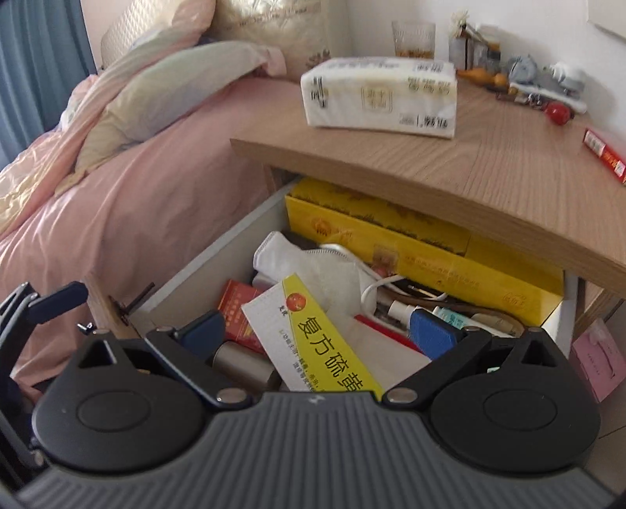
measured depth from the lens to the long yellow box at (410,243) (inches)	8.8
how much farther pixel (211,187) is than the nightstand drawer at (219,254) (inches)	4.9
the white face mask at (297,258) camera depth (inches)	9.9
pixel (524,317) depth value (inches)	7.6
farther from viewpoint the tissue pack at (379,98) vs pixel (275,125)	pixel (275,125)
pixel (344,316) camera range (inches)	9.3
